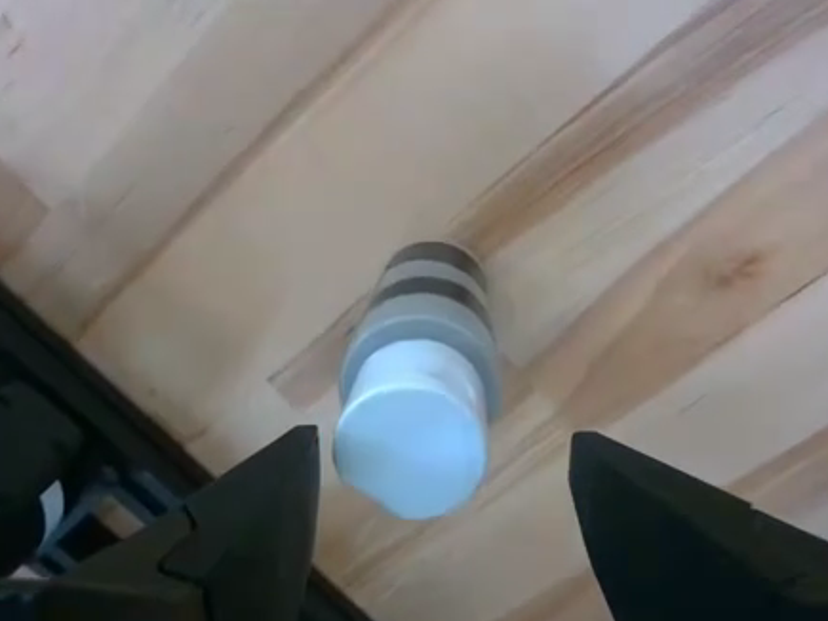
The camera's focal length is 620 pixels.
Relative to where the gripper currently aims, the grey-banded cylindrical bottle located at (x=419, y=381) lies 0.5cm left and 1.5cm up.
